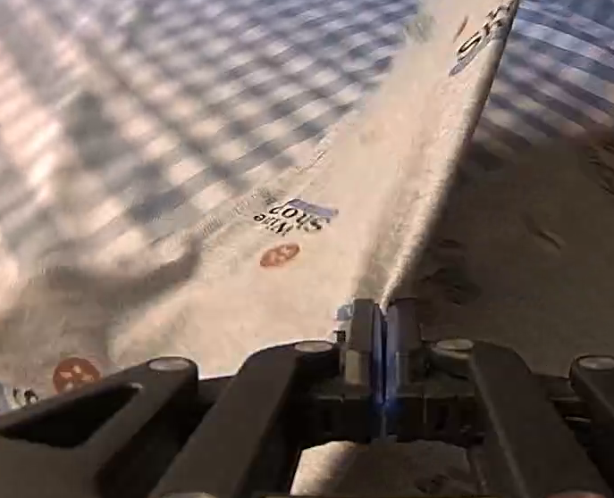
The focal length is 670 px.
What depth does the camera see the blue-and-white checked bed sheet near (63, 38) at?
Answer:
17.1 inches
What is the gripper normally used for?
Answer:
Grasping and holding objects.
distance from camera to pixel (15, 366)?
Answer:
8.8 inches
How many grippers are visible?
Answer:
There is one gripper visible.
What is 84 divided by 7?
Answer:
84 divided by 7 is 12.
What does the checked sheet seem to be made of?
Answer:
It seems to be made of woven fabric.
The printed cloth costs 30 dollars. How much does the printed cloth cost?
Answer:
30 dollars.
